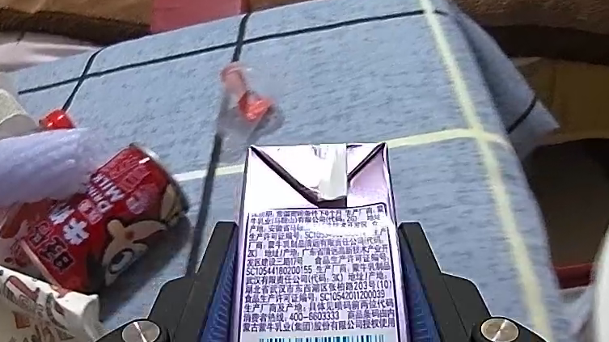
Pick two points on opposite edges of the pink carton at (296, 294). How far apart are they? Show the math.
True span ≈ 3.4 cm
Edges: (234, 296), (404, 291)
Span in the image = √((404 - 234)² + (296 - 291)²) = 170 px
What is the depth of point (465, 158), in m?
0.254
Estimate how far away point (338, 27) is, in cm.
39.7
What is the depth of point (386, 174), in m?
0.116
